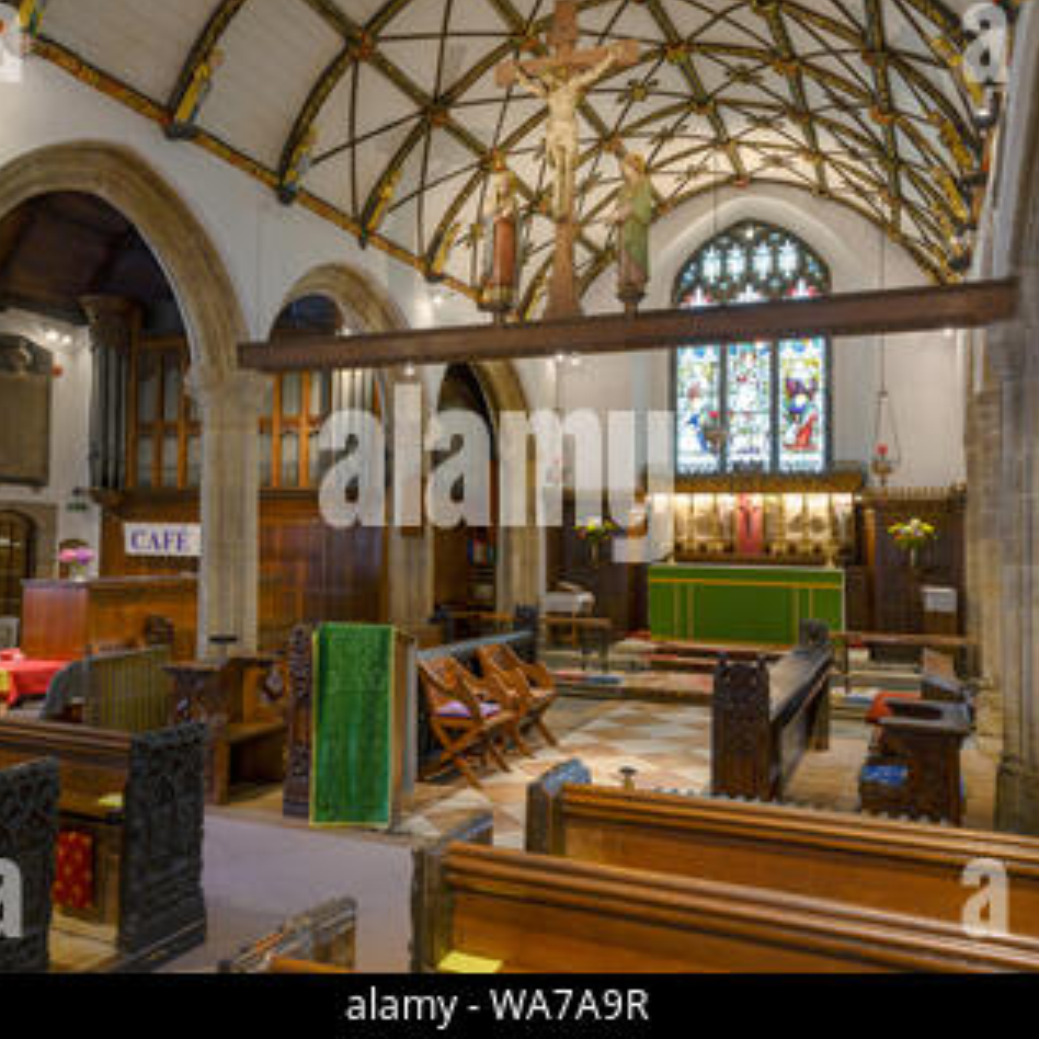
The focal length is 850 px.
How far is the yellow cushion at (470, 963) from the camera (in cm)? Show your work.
Edge pixels: (440, 960), (503, 966)
Physical size ≈ 16.3 cm
Apparent size = √((503 − 440)² + (966 − 960)²) = 63 px
Depth = focal length × physical size ÷ apparent size = 850 × 16.3 ÷ 63 = 219.9 cm
